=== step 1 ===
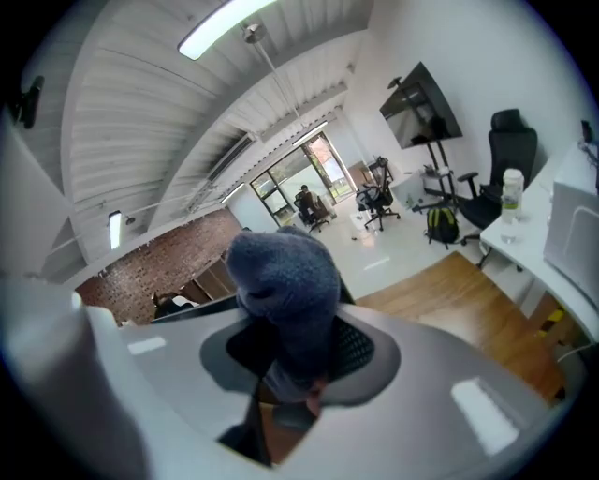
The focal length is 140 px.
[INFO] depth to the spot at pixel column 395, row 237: 170 centimetres.
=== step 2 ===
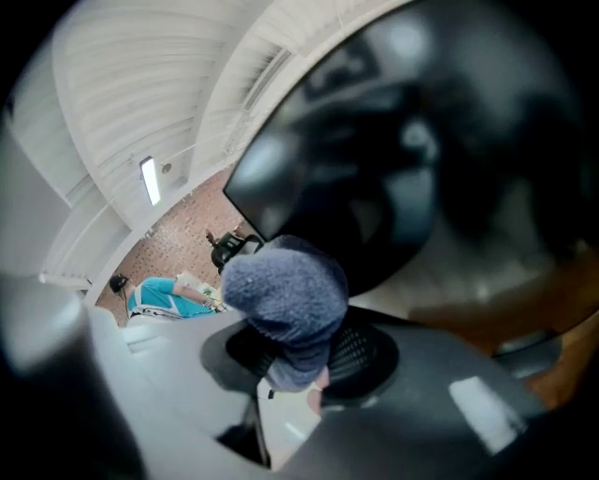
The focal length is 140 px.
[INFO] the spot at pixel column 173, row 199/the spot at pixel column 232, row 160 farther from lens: The spot at pixel column 232, row 160.
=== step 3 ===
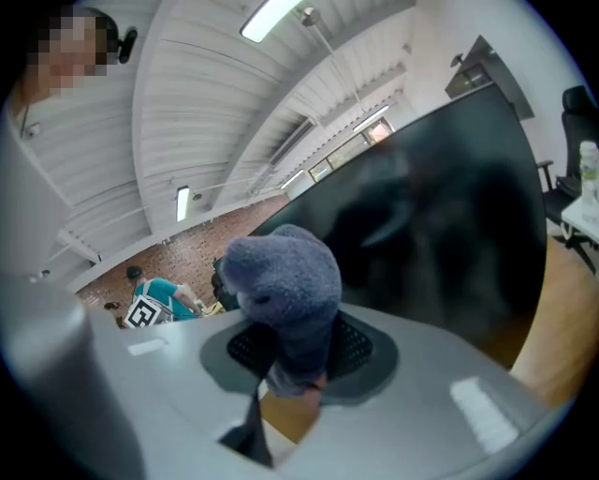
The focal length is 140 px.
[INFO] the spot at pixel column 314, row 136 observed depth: 271 centimetres.
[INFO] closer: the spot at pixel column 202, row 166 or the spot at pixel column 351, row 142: The spot at pixel column 202, row 166.
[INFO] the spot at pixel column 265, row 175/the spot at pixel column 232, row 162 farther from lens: The spot at pixel column 265, row 175.
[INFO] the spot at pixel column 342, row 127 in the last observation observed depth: 364 centimetres.
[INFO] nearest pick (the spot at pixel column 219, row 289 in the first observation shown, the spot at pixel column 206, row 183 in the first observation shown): The spot at pixel column 219, row 289 in the first observation shown.
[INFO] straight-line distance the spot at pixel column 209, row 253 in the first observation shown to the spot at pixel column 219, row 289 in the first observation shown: 177 centimetres.
